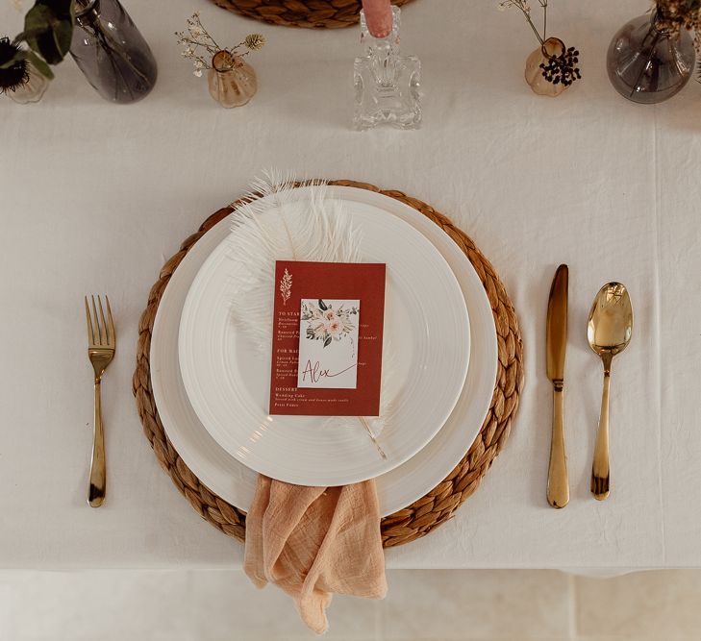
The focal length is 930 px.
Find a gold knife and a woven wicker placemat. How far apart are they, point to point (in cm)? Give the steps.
Gold knife: pixel (558, 386), depth ≈ 86.4 cm
Woven wicker placemat: pixel (444, 489), depth ≈ 83.4 cm
Offset across the image ≈ 14.2 cm
Depth offset = 86.4 - 83.4 = 3.0 cm
Total distance = √(offset across the image² + depth offset²) = √(14.2² + 3.0²) = 14.5 cm
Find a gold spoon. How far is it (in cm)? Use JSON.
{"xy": [608, 346], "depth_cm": 87.4}
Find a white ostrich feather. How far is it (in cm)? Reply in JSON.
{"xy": [289, 239], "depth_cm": 84.7}
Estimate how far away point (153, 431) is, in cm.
85.7
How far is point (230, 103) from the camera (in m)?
0.933
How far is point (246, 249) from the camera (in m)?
0.845
